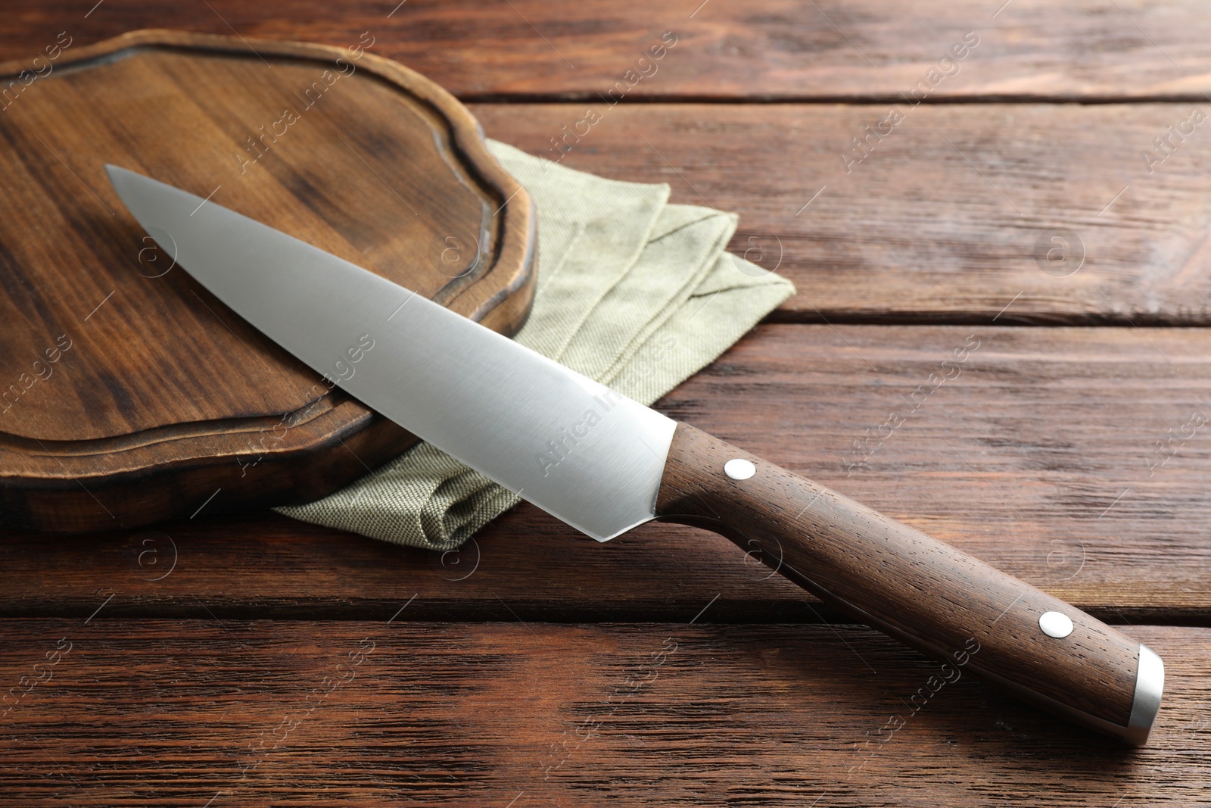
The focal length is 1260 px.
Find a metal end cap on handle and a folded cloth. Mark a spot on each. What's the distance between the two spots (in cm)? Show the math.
Metal end cap on handle: pixel (1146, 697), depth ≈ 26.5 cm
Folded cloth: pixel (589, 322), depth ≈ 37.7 cm
Difference across the image ≈ 14.6 cm
Depth difference = 37.7 - 26.5 = 11.2 cm
Total distance = sqrt(difference across the image^2 + depth difference^2) = sqrt(14.6^2 + 11.2^2) = 18.4 cm
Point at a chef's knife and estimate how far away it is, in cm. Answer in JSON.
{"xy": [645, 464], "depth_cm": 30.2}
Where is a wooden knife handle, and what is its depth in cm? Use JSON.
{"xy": [914, 588], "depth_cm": 27.9}
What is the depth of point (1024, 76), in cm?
47.6
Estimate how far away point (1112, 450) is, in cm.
34.6
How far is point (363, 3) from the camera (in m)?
0.51
